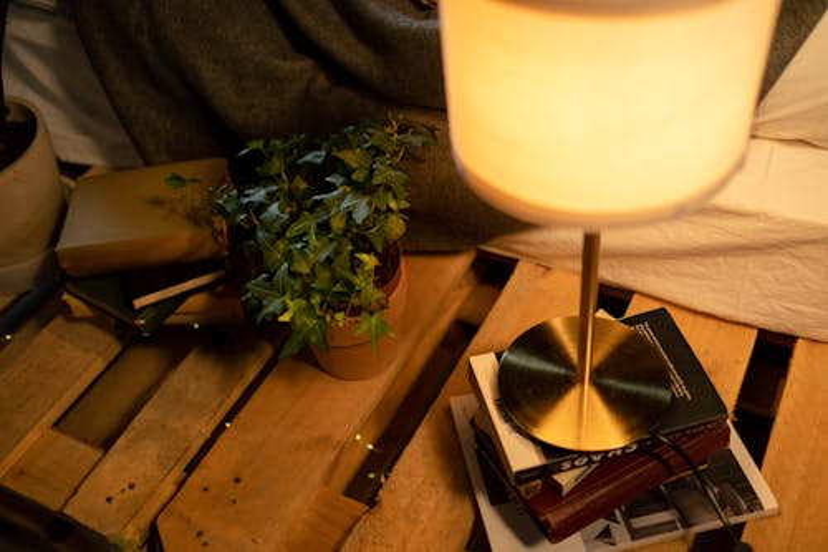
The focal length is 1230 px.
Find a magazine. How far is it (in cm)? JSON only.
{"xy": [623, 521], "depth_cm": 113.2}
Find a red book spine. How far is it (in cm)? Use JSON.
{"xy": [616, 483], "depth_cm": 110.1}
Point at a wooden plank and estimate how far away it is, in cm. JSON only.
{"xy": [436, 445], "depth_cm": 122.4}
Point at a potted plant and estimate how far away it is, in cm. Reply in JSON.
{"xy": [320, 229], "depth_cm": 120.0}
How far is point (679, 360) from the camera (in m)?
1.134
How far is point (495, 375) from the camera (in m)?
1.141
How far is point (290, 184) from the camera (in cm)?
123.8
